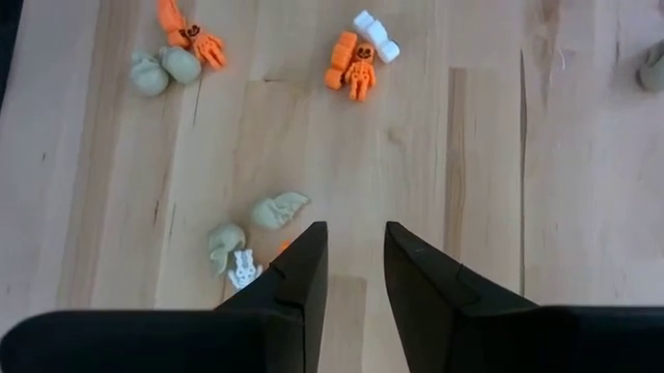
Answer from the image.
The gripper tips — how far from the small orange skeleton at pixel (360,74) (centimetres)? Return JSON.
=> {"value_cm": 13.3}
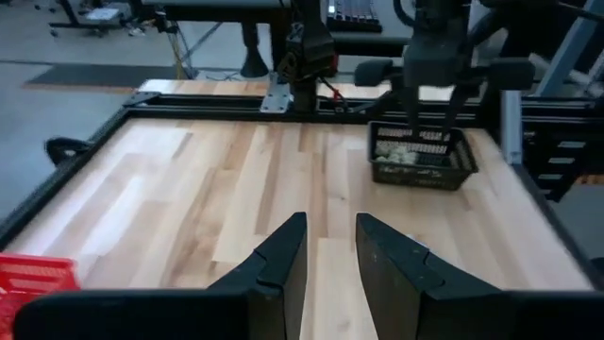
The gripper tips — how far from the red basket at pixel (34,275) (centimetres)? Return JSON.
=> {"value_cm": 38.4}
